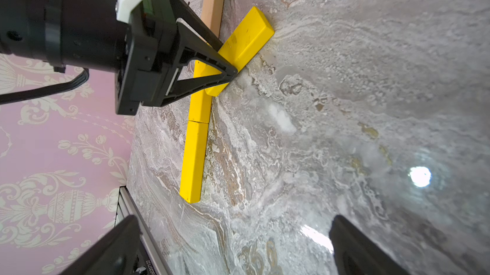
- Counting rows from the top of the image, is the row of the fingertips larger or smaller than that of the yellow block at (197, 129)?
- larger
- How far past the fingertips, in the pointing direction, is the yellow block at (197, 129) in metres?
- 0.143 metres
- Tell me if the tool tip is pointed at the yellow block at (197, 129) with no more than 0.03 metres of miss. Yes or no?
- no
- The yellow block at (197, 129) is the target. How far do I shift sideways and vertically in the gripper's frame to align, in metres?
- 0.043 metres to the left and 0.034 metres down
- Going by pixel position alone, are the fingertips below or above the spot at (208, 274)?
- above
